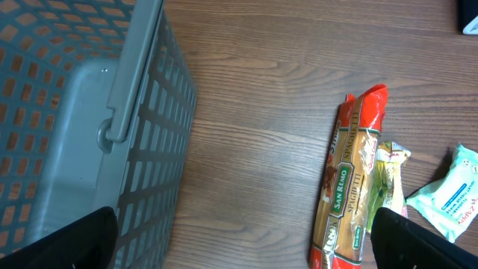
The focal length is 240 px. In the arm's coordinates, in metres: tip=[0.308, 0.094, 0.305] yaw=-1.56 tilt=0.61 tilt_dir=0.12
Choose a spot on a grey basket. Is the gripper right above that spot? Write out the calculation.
Grey basket: pixel (98, 96)
Going straight down, the gripper lands at: (253, 183)
Error right in the picture ≈ -0.284 m
Error up in the picture ≈ 0.154 m
Picture right, in the arm's axes = (cos(yaw), sin(yaw)) = (cos(-1.56), sin(-1.56)) = (0.011, -1.000)
Picture up, in the arm's axes = (-sin(yaw), cos(yaw)) = (1.000, 0.011)
Move = error right × picture right + error up × picture up = -0.284 × (0.011, -1.000) + 0.154 × (1.000, 0.011) = (0.151, 0.286) m
Goal = tip + move = (0.308, 0.094) + (0.151, 0.286) = (0.459, 0.380) m
Distance to move = √(0.151² + 0.286²) = 0.323 m
Lined up (within 0.02 m)? 0.323 ≥ 0.02, so no
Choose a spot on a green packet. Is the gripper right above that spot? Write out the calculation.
Green packet: pixel (393, 154)
Going straight down, the gripper lands at: (253, 183)
Error right in the picture ≈ 0.201 m
Error up in the picture ≈ 0.045 m
Picture right, in the arm's axes = (cos(yaw), sin(yaw)) = (cos(-1.56), sin(-1.56)) = (0.011, -1.000)
Picture up, in the arm's axes = (-sin(yaw), cos(yaw)) = (1.000, 0.011)
Move = error right × picture right + error up × picture up = 0.201 × (0.011, -1.000) + 0.045 × (1.000, 0.011) = (0.047, -0.201) m
Goal = tip + move = (0.308, 0.094) + (0.047, -0.201) = (0.355, -0.107) m
Distance to move = √(0.047² + (-0.201)²) = 0.206 m
Lined up (within 0.02 m)? 0.206 ≥ 0.02, so no
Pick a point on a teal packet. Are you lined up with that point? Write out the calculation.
Teal packet: pixel (444, 201)
Going straight down, the gripper lands at: (253, 183)
Error right in the picture ≈ 0.279 m
Error up in the picture ≈ -0.022 m
Picture right, in the arm's axes = (cos(yaw), sin(yaw)) = (cos(-1.56), sin(-1.56)) = (0.011, -1.000)
Picture up, in the arm's axes = (-sin(yaw), cos(yaw)) = (1.000, 0.011)
Move = error right × picture right + error up × picture up = 0.279 × (0.011, -1.000) + (-0.022) × (1.000, 0.011) = (-0.019, -0.279) m
Goal = tip + move = (0.308, 0.094) + (-0.019, -0.279) = (0.289, -0.185) m
Distance to move = √((-0.019)² + (-0.279)²) = 0.280 m
Lined up (within 0.02 m)? 0.280 ≥ 0.02, so no
